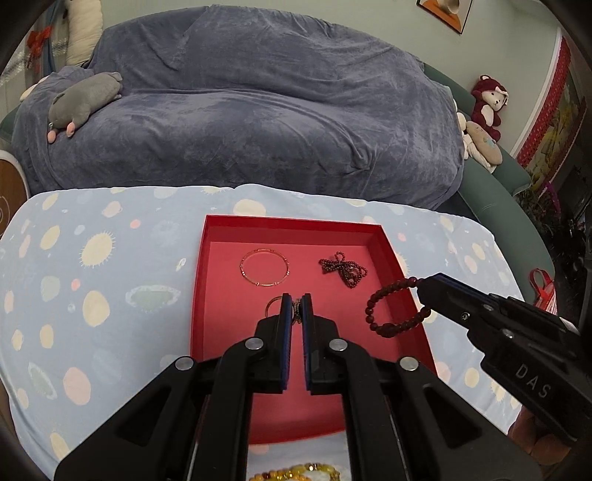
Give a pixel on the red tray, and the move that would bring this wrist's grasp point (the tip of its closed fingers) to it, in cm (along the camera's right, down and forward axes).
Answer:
(197, 296), offset (-9.6, 2.0, 7.2)

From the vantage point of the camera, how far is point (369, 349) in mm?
241

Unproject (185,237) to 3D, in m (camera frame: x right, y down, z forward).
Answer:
(-0.153, -0.004, 0.288)

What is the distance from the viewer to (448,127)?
97.1 cm

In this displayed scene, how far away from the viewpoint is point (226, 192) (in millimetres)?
357

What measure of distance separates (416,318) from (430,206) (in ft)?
3.715

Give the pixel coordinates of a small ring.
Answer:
(272, 306)

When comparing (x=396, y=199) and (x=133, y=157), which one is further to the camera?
(x=396, y=199)

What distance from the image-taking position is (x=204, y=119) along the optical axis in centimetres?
64.8

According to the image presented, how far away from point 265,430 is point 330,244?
259mm

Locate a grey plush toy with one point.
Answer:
(86, 96)

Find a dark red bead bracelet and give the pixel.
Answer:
(389, 307)

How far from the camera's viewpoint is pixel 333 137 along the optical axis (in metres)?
0.764

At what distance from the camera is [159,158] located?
634mm

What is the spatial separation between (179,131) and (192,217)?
503 millimetres

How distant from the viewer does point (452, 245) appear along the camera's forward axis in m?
0.416

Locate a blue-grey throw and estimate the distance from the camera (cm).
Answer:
(258,122), 69.5 cm

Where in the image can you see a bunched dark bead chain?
(343,266)

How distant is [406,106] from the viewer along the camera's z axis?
0.955 meters

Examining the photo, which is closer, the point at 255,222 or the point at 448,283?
the point at 448,283

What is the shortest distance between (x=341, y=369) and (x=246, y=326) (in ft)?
0.603

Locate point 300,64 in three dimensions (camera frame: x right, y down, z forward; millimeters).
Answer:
(18, -852, 861)

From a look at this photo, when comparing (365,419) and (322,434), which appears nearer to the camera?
(365,419)
